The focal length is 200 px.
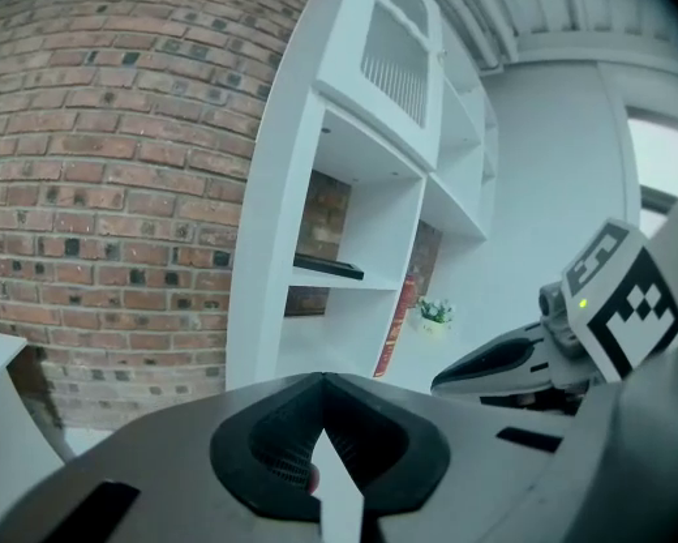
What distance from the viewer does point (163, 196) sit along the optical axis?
32.5 cm

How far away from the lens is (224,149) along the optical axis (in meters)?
0.383

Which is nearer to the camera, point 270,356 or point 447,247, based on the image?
point 270,356

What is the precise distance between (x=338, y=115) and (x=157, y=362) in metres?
0.693

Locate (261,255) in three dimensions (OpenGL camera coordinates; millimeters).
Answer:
(-105, 23, -254)

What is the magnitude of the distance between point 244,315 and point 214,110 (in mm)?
483

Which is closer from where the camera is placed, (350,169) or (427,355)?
(350,169)

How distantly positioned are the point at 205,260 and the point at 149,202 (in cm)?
19.0

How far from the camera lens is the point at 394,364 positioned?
54.9 centimetres

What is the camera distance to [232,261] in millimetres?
464

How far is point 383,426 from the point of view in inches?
2.39

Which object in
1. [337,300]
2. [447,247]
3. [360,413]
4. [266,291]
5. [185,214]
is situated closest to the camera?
[360,413]

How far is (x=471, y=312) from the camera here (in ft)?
2.846

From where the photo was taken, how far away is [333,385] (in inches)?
3.55

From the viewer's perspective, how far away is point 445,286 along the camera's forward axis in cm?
97.7

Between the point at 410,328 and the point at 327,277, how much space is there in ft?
2.417

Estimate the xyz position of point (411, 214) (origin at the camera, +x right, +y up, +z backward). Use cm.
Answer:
(15.3, 11.9, -40.0)

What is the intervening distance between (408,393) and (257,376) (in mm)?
244

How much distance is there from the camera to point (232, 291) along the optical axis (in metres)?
0.394

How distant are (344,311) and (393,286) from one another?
176 millimetres

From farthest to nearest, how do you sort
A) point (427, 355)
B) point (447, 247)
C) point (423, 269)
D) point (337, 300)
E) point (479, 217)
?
point (423, 269) → point (447, 247) → point (479, 217) → point (427, 355) → point (337, 300)

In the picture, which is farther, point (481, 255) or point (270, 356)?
point (481, 255)

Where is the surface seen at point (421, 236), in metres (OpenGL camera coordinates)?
(0.434, 0.182, -0.998)
